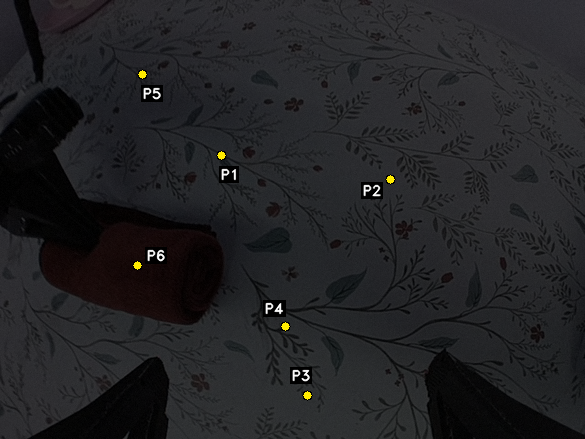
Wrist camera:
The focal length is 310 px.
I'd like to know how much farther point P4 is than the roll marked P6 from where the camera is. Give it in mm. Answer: 36 mm
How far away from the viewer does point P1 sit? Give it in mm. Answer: 251 mm
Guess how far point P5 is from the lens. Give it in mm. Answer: 305 mm
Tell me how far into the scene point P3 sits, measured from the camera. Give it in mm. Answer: 183 mm
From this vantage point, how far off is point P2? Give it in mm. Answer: 229 mm
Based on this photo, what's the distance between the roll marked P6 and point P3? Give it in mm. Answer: 135 mm
